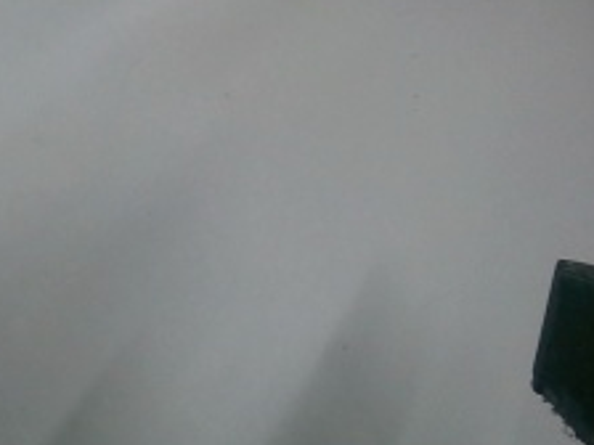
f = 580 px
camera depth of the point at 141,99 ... 17.6 centimeters.
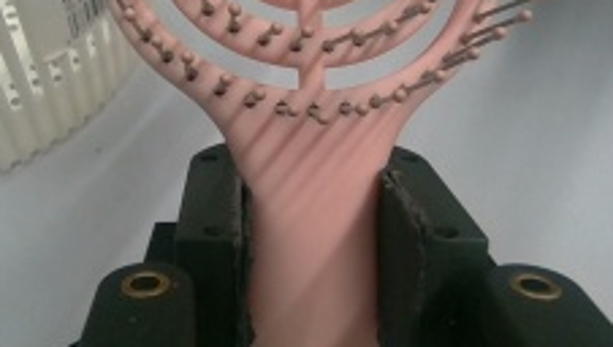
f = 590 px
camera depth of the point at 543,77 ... 26.5 centimeters.
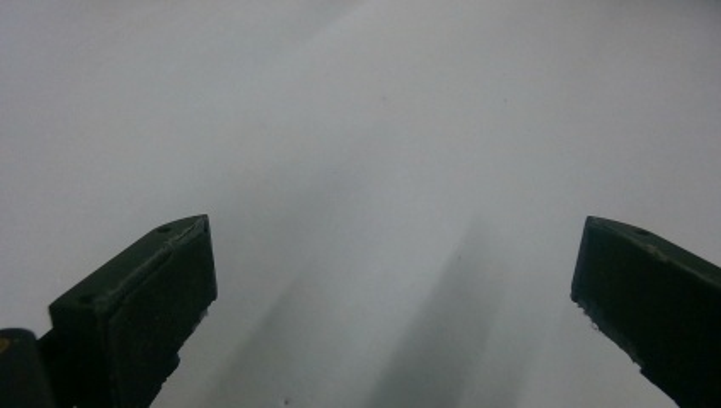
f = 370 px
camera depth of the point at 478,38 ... 22.3 centimeters.
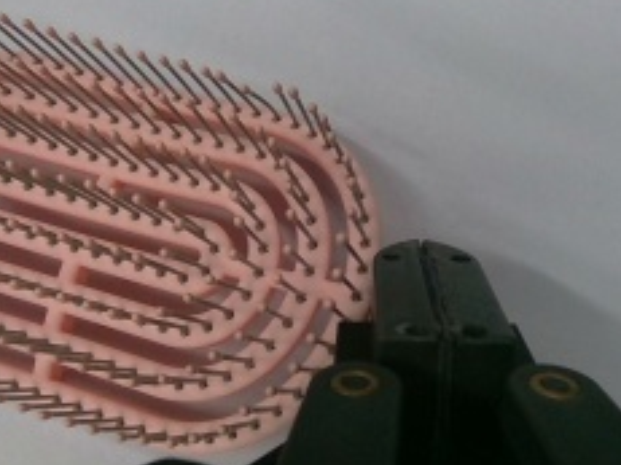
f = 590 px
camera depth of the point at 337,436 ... 6.0 centimeters.
